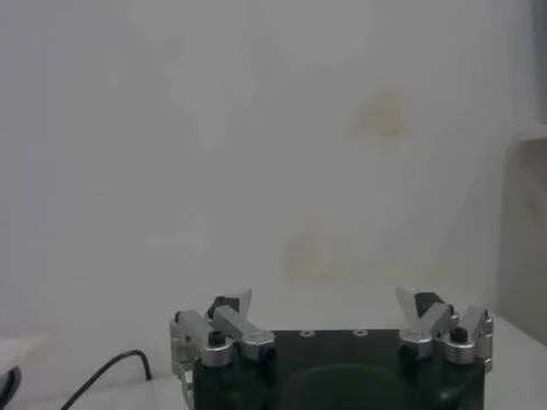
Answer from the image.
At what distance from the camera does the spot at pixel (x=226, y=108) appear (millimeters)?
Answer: 537 mm.
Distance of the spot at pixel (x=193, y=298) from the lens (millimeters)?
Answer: 557 mm.
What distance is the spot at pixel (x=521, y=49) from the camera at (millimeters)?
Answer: 531 mm.
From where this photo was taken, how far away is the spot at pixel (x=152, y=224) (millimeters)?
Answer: 548 mm.
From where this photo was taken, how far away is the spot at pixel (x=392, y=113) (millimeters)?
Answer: 539 mm.
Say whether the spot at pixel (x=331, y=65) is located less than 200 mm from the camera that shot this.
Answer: Nope.
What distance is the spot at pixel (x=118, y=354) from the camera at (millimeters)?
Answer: 522 mm.
